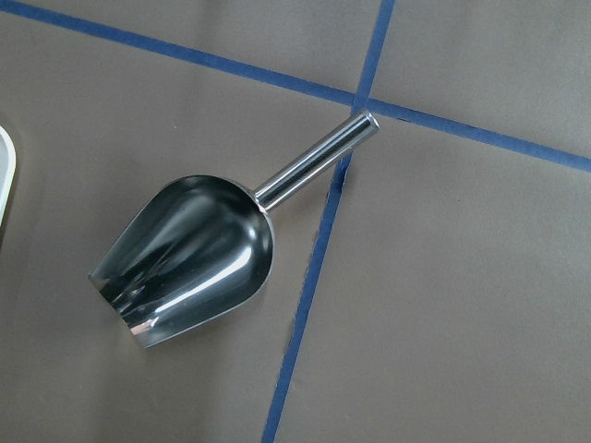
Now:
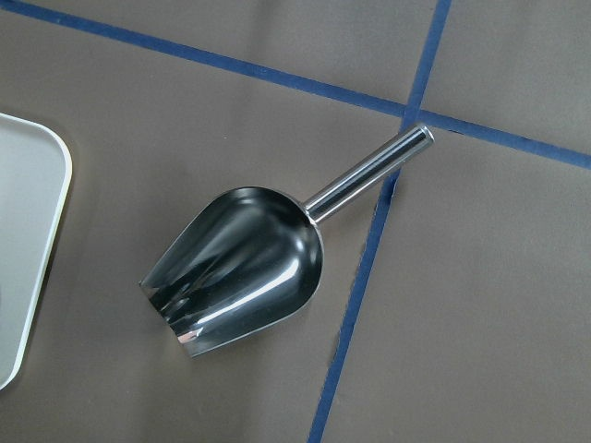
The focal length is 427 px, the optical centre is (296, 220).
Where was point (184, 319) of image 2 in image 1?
[136, 310]
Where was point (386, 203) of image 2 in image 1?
[338, 191]
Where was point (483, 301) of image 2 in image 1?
[432, 284]
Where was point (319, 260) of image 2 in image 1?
[270, 248]
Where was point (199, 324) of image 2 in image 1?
[151, 315]
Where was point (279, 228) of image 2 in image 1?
[231, 216]
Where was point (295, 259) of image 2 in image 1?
[248, 247]
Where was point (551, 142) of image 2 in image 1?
[494, 130]
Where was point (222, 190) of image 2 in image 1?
[171, 179]
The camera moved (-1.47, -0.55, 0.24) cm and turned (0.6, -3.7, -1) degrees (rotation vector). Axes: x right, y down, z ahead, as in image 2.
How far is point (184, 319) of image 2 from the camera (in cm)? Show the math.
Match in image 1: (136, 310)
Lens distortion: small
With the camera's turn undone = (136, 310) rotated by (-0.6, 3.7, 1) degrees = (165, 310)
Shift in x = 165 − 184 = -19 px
Pixels from centre = 165 − 296 = -131 px
Depth = (focal length × move right − pixels from centre × move ahead) / shift = (427 × (-1.47) − (-131) × 0.24) / (-19) = (-627.69 − (-31.44)) / (-19) = -596.25 / (-19) = 31.4 cm
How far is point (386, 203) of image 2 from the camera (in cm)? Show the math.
Match in image 1: (338, 191)
Lens distortion: small
With the camera's turn undone = (338, 191) rotated by (-0.6, 3.7, 1) degrees = (366, 196)
Shift in x = 366 − 386 = -20 px
Pixels from centre = 366 − 296 = 70 px
Depth = (focal length × move right − pixels from centre × move ahead) / shift = (427 × (-1.47) − 70 × 0.24) / (-20) = (-627.69 − 16.8) / (-20) = -644.49 / (-20) = 32.2 cm
